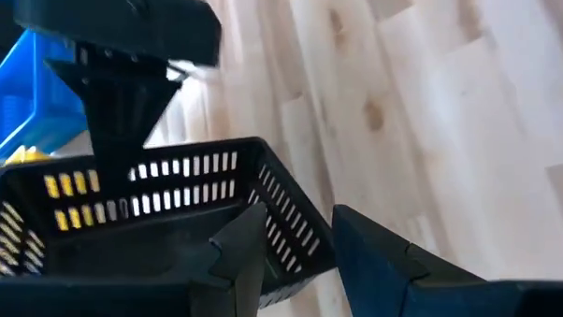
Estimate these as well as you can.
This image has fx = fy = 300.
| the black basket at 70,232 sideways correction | left by 191 mm |
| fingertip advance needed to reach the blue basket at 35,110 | 205 mm |
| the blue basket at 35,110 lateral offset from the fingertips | left by 255 mm |
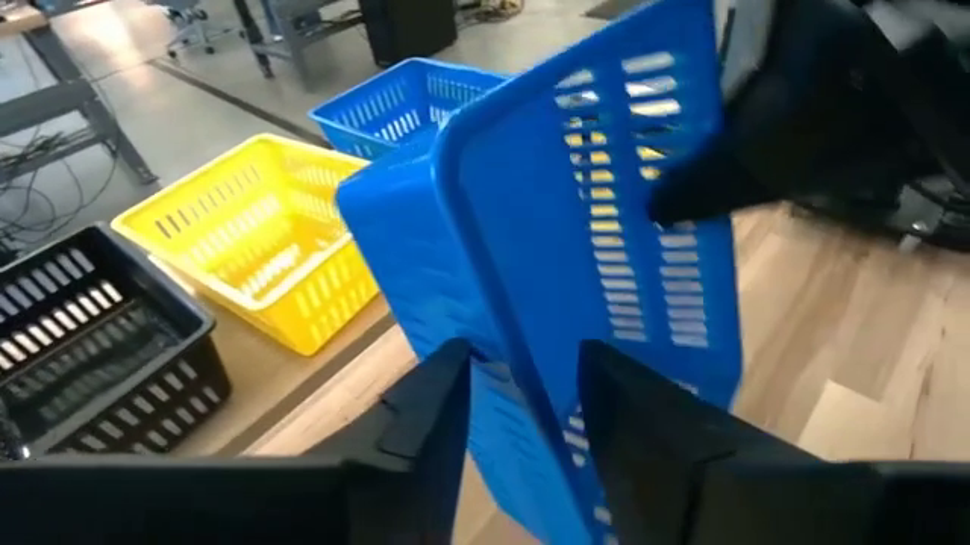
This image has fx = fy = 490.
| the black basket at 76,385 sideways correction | left by 255 mm |
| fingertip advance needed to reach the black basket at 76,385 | 151 mm |
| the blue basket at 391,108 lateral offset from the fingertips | left by 89 mm |
